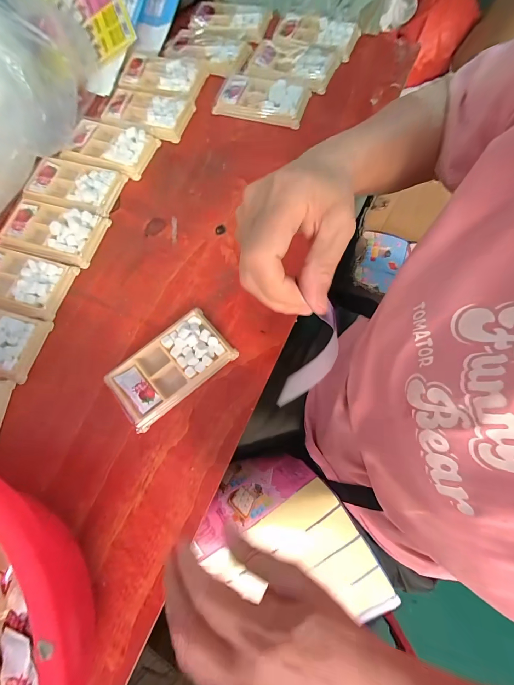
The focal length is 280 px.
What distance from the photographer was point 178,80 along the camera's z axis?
1.572 ft

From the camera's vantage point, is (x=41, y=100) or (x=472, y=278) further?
(x=41, y=100)

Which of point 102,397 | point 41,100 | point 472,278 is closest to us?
point 472,278

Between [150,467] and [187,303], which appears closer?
[150,467]

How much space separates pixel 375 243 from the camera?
99.8 cm

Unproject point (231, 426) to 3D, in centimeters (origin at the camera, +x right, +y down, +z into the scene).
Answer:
(-3.1, 9.6, 29.9)

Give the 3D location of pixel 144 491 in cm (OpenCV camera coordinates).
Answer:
(-11.9, 15.7, 26.8)

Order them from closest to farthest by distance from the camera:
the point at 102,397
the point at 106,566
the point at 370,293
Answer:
the point at 106,566, the point at 102,397, the point at 370,293

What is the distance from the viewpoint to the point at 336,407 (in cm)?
33.2

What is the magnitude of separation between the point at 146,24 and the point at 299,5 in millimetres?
285

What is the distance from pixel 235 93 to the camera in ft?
1.552

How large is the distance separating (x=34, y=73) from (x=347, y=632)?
25.99 inches

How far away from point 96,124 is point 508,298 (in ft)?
1.862

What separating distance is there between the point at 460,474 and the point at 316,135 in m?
0.485

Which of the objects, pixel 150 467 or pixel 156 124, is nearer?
pixel 150 467

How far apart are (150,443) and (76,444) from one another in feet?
0.273

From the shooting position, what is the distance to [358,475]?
0.295 meters

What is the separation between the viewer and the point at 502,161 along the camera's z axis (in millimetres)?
182

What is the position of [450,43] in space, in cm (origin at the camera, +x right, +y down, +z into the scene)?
(47.8, -74.1, 82.5)

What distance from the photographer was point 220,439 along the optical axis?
29.3 cm

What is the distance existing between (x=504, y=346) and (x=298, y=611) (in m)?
0.197

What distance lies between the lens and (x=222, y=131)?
46.2cm

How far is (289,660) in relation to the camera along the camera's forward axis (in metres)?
0.132
